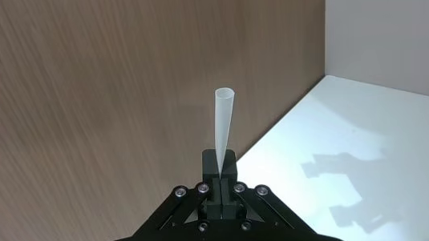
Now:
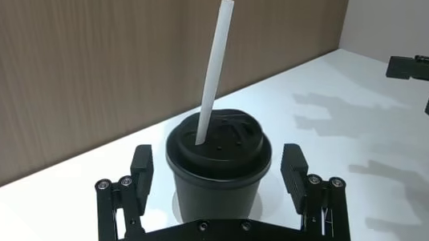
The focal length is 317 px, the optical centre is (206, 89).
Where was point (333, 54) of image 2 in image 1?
[321, 83]
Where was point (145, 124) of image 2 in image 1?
hidden
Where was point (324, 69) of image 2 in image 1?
[316, 107]
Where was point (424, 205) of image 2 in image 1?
out of view
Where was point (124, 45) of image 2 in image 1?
[117, 182]
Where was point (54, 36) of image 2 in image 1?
[47, 211]
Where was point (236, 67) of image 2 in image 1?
[231, 141]
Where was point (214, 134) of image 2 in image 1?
out of view
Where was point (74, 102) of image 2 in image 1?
out of view
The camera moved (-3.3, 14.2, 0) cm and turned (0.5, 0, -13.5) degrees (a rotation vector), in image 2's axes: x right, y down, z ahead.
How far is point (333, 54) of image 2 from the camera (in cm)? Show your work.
Same point in image 1: (321, 83)
Lens distortion: small
Without the rotation = (321, 83) rotated by (-0.5, 0, 13.5) degrees = (319, 113)
Parallax in y = 113 - 54 = 59 px
Pixels from centre = 113 - 89 = 24 px
Depth = (focal length * move down - pixels from centre * move ahead) / parallax = (317 * 14.2 - 24 * 0) / 59 = (4501.4 - 0) / 59 = 4501.4 / 59 = 76.3 cm
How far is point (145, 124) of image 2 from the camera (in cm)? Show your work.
Same point in image 1: hidden, so can't triangulate
Depth by eye ≈ 45.7 cm
